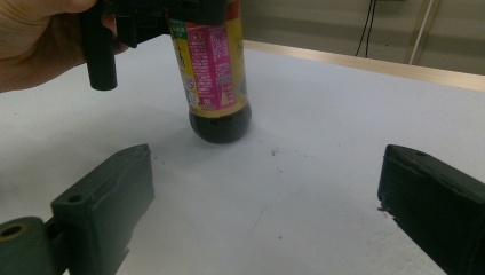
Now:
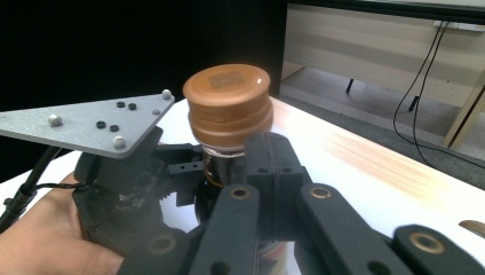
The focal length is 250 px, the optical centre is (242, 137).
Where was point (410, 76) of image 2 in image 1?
[355, 44]
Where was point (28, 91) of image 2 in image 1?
out of view
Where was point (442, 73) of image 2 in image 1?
[380, 38]
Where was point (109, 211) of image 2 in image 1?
moved
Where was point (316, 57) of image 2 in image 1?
[270, 39]
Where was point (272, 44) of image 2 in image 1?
hidden
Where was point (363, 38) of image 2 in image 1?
[310, 14]
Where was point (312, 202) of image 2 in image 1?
on the gripper
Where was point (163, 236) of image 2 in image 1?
on the gripper
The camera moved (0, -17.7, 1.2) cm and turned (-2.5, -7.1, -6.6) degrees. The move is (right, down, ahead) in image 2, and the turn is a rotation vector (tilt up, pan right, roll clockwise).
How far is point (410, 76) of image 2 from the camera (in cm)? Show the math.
Same point in image 1: (355, 44)
Lens distortion: small
Without the rotation = (355, 44) rotated by (2.5, 7.1, 6.6) degrees = (409, 41)
Parallax in y = 41 - 76 = -35 px
Pixels from centre = 41 - 137 = -96 px
Depth = (focal length * move down - pixels from centre * move ahead) / parallax = (250 * (-17.7) - (-96) * 1.2) / (-35) = (-4425 - (-115.2)) / (-35) = -4309.8 / (-35) = 123.1 cm
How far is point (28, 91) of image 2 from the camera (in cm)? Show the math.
Same point in image 1: out of view, so can't triangulate
Estimated depth: about 79.1 cm
